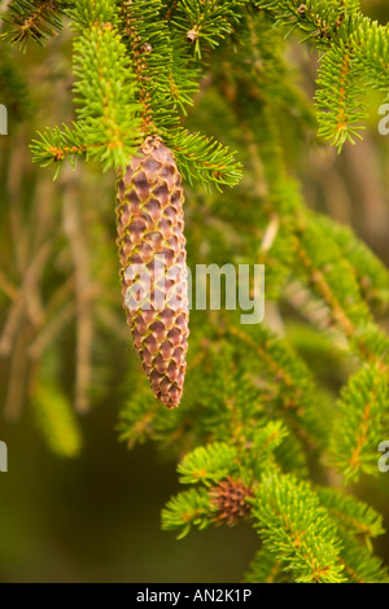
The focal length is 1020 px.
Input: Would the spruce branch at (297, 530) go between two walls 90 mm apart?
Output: Yes
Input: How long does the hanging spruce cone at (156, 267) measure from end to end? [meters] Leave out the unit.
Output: 0.127
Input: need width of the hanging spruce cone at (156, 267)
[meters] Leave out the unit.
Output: 0.029
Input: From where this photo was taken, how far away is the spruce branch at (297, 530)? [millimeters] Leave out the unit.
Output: 505
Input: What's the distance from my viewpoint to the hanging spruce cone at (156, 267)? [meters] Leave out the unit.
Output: 0.476
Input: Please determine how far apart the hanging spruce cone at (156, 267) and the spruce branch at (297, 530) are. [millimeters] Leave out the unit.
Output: 149
